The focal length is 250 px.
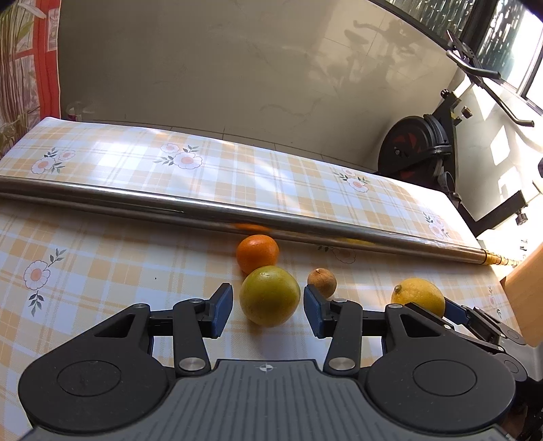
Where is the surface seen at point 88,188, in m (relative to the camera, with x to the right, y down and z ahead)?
(-0.180, -0.042, 0.209)

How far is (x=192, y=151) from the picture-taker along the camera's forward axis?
1.133 ft

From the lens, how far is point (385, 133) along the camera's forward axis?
4.764ft

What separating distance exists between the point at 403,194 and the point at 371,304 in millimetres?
291

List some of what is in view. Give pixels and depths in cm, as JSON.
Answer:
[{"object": "checked counter", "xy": [101, 244], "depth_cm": 20.7}, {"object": "yellow-green citrus", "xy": [269, 300], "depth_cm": 18.3}]

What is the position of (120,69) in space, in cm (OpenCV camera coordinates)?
(-88.4, -97.8, 112.5)

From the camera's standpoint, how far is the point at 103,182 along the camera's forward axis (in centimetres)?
25.8

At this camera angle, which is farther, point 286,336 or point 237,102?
point 237,102

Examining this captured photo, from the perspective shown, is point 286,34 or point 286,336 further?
point 286,34

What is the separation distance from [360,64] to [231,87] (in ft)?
2.51

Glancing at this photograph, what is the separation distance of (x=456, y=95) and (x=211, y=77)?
1.30 meters

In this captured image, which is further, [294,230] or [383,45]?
[383,45]

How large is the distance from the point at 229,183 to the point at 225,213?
0.09 metres

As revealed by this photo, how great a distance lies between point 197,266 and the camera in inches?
8.87

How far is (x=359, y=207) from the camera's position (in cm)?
36.5

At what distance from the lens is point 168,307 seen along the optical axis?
0.19 meters

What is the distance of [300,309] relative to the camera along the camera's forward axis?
8.81 inches

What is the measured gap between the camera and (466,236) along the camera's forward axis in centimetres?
42.3
